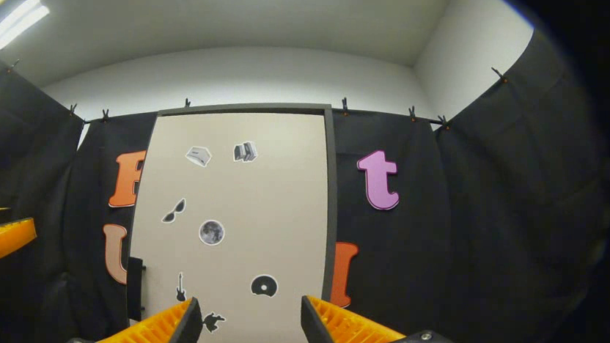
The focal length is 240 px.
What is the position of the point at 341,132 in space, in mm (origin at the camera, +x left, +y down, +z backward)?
(-184, -217, -1135)

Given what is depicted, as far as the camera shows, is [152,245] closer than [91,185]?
Yes

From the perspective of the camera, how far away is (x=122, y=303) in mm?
647

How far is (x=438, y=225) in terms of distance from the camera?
880 millimetres

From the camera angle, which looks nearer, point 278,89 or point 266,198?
point 266,198

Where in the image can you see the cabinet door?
[234, 253]

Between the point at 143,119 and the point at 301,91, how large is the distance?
1199 mm

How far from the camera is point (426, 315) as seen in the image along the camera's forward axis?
0.70 m

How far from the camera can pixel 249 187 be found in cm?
46.5

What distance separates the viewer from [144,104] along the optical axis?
1558mm

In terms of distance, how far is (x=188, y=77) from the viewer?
1.72m

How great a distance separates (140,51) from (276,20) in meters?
1.42

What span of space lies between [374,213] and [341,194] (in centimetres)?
17.5

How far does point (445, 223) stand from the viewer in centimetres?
85.2

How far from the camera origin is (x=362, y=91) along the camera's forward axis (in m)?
1.86

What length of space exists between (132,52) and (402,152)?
102.89 inches

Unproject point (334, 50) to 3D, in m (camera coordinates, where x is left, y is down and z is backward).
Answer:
(-0.363, -1.327, -2.018)
